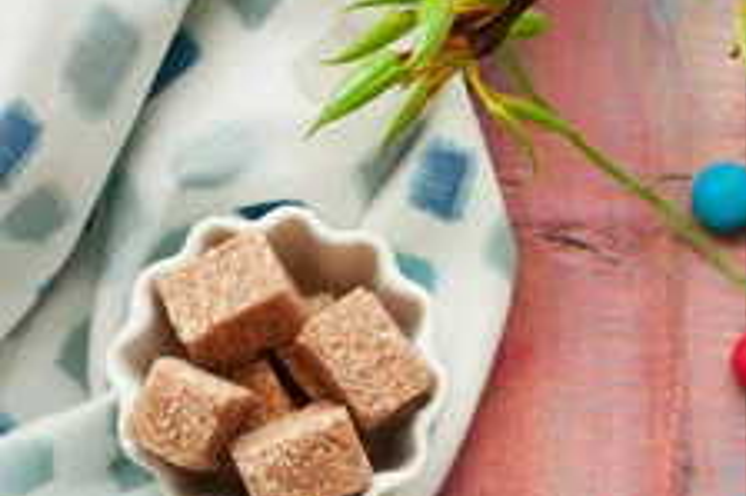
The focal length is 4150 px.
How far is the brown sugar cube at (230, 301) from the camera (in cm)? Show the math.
Edge pixels: (173, 333), (289, 273)
Physical span ~ 2.4 cm
Span in pixels = sqrt((289 - 173)**2 + (333 - 273)**2) = 131 px
Distance = focal length * physical span / span in pixels = 4150 * 2.4 / 131 = 76.0 cm
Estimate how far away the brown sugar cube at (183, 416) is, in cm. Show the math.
Edge pixels: (136, 393), (237, 436)
Physical span ~ 2.0 cm
Span in pixels = sqrt((237 - 136)**2 + (436 - 393)**2) = 110 px
Distance = focal length * physical span / span in pixels = 4150 * 2.0 / 110 = 75.5 cm
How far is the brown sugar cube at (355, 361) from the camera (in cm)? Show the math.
Edge pixels: (318, 306), (403, 419)
Physical span ~ 2.6 cm
Span in pixels = sqrt((403 - 318)**2 + (419 - 306)**2) = 141 px
Distance = focal length * physical span / span in pixels = 4150 * 2.6 / 141 = 76.5 cm
